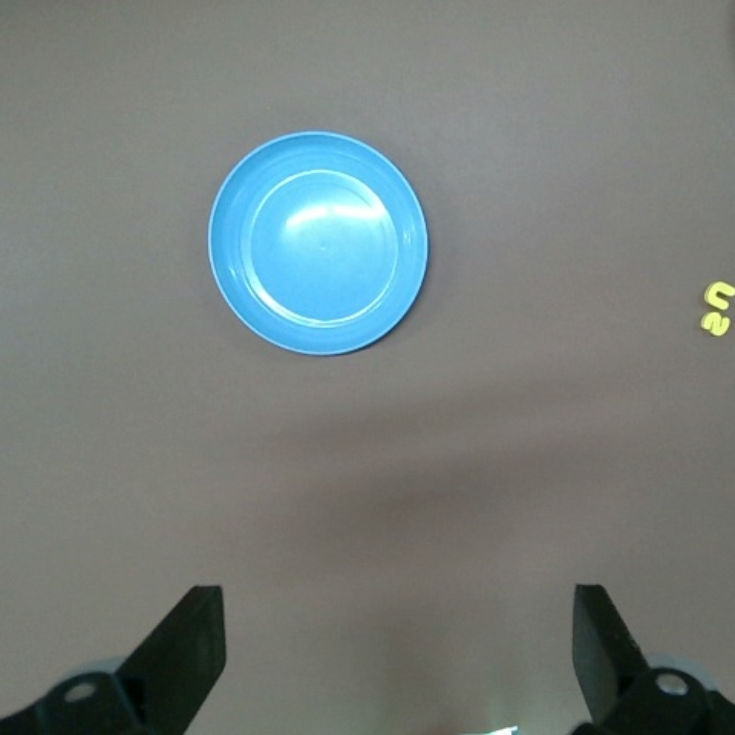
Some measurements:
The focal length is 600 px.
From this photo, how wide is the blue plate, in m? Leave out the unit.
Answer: 0.196
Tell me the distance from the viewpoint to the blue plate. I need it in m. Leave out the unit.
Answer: 0.547
